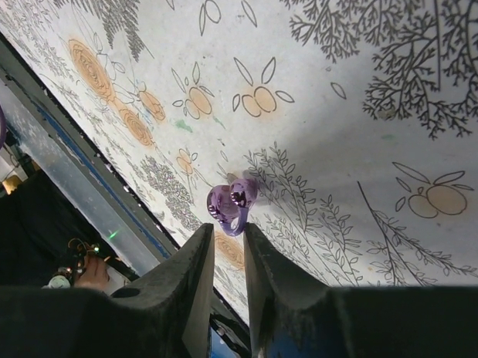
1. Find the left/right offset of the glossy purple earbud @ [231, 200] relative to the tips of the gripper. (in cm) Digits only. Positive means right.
0.1
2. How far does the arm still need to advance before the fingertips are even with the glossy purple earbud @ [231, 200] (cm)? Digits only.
1.2
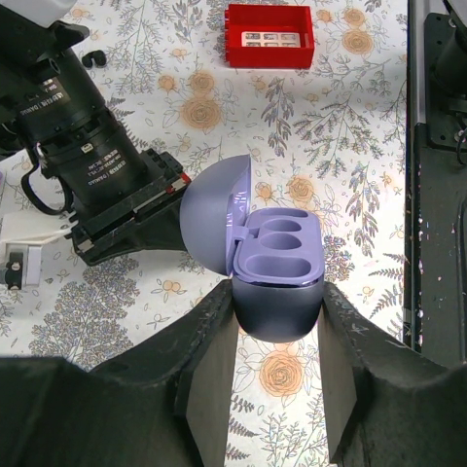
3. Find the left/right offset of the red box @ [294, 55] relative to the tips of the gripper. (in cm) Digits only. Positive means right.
1.4
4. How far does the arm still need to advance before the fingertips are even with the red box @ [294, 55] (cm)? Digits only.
38.7
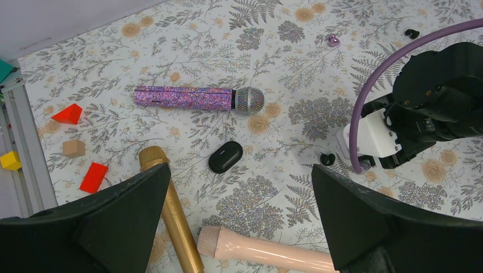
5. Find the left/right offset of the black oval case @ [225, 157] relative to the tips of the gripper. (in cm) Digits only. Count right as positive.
-2.7
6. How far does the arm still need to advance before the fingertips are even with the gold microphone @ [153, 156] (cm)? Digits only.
15.2
